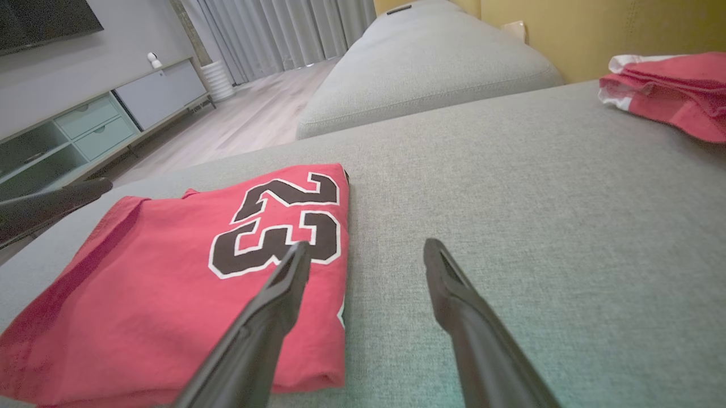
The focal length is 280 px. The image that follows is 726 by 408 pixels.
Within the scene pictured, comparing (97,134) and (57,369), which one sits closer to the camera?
(57,369)

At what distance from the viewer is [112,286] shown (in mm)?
171

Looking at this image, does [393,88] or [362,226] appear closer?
[362,226]

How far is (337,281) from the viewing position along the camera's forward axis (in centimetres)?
14.7

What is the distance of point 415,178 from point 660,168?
16.3cm

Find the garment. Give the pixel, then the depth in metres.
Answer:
[170,283], 0.161 metres

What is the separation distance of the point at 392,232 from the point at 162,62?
3515 millimetres

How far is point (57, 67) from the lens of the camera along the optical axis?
5.881 ft

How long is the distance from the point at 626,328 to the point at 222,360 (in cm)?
15.7

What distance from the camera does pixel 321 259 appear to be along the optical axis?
0.153m

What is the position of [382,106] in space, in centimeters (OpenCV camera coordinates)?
(3.8, -23.7, 55.1)

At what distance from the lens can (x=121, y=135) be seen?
1904 mm

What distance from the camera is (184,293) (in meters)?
0.153

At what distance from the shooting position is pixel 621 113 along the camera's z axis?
0.778 ft

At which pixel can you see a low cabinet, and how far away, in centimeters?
[114,114], 186.7 centimeters

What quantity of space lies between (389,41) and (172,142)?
2.121 metres

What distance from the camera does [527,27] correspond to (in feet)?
2.276

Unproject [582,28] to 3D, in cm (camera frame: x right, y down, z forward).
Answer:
(37.8, -34.2, 46.1)
